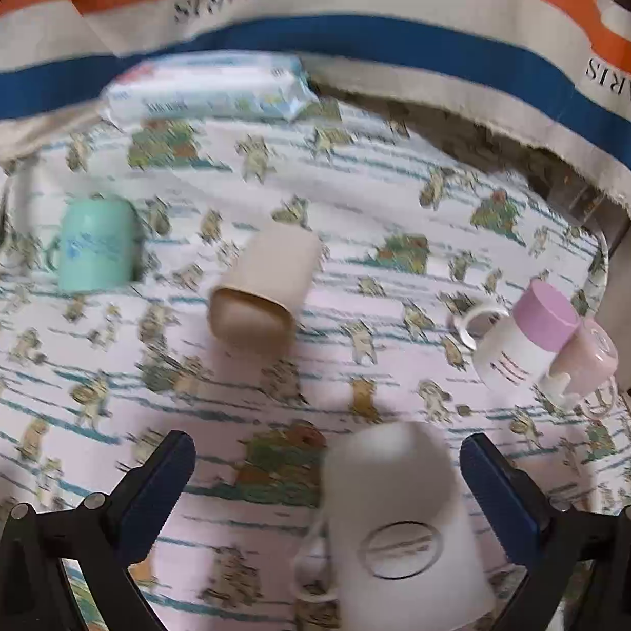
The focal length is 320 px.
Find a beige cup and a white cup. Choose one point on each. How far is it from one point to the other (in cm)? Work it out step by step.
Beige cup: at (271, 293), depth: about 20.9 cm
White cup: at (408, 577), depth: about 10.3 cm
Gap across the image: about 15.1 cm
Depth gap = 20.9 - 10.3 = 10.6 cm
Distance = sqrt(gap across the image^2 + depth gap^2) = sqrt(15.1^2 + 10.6^2) = 18.4 cm
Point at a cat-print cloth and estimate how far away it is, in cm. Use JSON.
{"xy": [137, 367], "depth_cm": 21.7}
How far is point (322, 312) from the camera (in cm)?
30.6
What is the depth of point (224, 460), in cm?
19.3
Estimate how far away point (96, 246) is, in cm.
22.9
